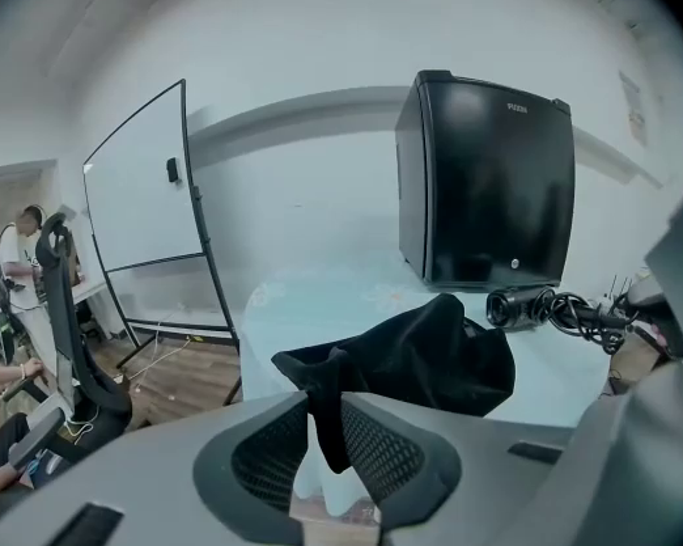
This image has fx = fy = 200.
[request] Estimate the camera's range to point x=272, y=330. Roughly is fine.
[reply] 14 in
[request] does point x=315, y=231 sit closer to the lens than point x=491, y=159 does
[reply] no
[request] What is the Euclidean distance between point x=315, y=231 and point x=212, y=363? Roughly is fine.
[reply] 48 in
